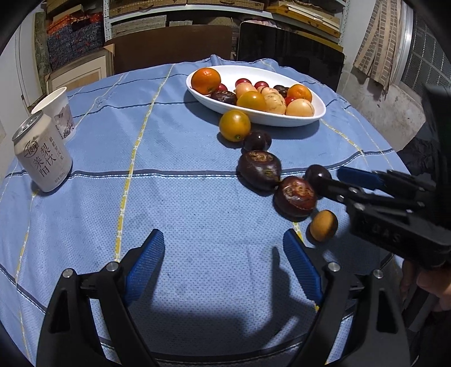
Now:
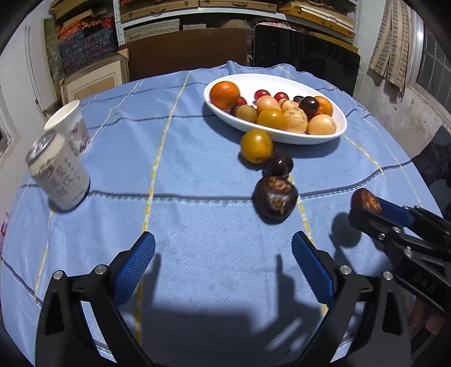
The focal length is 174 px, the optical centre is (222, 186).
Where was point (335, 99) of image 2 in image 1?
[315, 91]
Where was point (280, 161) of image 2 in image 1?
[258, 136]
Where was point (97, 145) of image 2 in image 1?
[81, 131]
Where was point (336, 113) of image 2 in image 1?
[315, 100]
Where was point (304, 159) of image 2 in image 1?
[282, 140]
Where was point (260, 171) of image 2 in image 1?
[239, 149]
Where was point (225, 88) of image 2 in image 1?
[206, 73]
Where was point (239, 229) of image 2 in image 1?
[217, 201]
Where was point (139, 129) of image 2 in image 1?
[122, 115]
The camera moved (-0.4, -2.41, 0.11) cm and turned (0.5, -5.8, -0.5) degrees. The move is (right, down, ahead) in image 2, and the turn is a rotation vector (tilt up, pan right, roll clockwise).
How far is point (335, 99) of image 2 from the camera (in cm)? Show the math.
In image 1: (315, 91)
Lens distortion: too large to triangulate
Depth: about 35.5 cm
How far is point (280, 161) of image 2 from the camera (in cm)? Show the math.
In image 1: (258, 136)
Lens distortion: small
Corrected for the turn = (258, 136) rotated by (-0.5, 5.8, 0.5) degrees = (277, 137)
Shift in y = 137 - 161 = -24 px
Pixels from centre = 137 - 186 = -49 px
Depth = (focal length * move down - pixels from centre * move ahead) / shift = (174 * (-2.41) - (-49) * 0.11) / (-24) = (-419.34 - (-5.39)) / (-24) = -413.95 / (-24) = 17.2 cm
